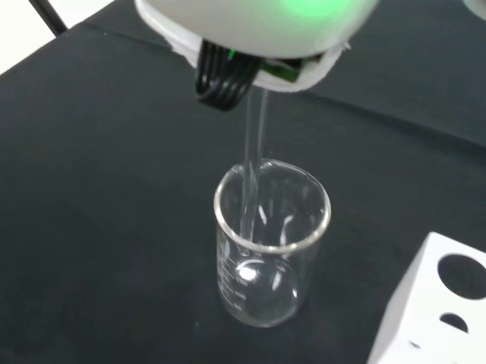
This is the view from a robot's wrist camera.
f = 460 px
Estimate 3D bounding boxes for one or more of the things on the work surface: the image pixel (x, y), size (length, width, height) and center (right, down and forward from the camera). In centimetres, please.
1. clear glass beaker: [263, 281], [6.7, 6.5, 9.8], [1.5, 4.6, 30.4] cm

